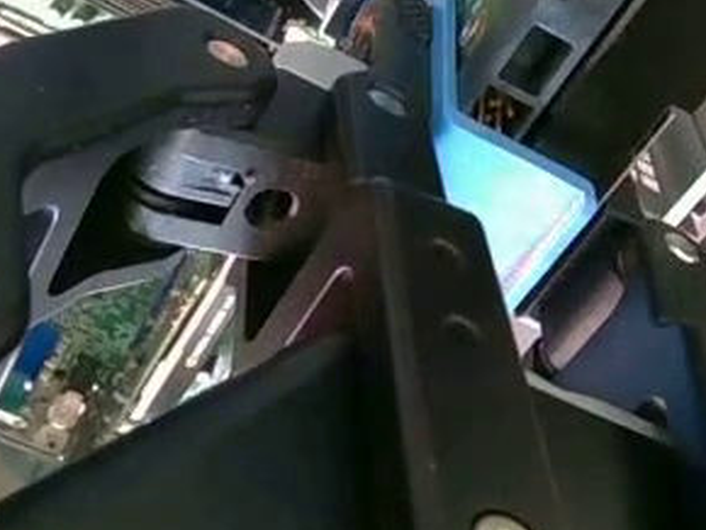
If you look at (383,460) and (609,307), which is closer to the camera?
(383,460)

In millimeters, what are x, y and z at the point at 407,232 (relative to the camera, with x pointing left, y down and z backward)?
(-5, -3, -88)

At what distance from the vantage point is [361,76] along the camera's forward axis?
4.71 inches

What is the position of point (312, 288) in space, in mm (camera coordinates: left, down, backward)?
(4, 2, -100)

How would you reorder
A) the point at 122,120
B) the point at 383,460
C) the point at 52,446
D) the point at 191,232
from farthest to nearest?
the point at 52,446, the point at 191,232, the point at 122,120, the point at 383,460

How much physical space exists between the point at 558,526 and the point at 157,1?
285 millimetres

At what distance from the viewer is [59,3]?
32.9 cm

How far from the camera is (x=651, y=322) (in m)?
0.110

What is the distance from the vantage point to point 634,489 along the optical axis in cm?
8.5

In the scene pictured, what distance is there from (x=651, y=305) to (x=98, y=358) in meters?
0.355

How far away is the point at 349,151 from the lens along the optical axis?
0.351 feet

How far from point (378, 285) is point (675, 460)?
3.4 cm

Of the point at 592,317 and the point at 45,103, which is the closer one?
the point at 45,103

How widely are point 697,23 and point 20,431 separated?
357mm

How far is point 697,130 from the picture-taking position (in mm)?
181

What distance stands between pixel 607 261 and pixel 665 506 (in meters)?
0.048

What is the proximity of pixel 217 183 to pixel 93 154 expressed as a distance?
21mm

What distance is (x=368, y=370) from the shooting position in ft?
0.257

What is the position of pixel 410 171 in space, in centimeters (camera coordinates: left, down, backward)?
(-0.6, -1.0, -10.5)

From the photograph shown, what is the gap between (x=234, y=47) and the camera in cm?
11.2

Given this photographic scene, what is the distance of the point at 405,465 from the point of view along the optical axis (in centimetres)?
6.7

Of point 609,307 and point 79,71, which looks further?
point 609,307

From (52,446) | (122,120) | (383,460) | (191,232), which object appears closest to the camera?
(383,460)
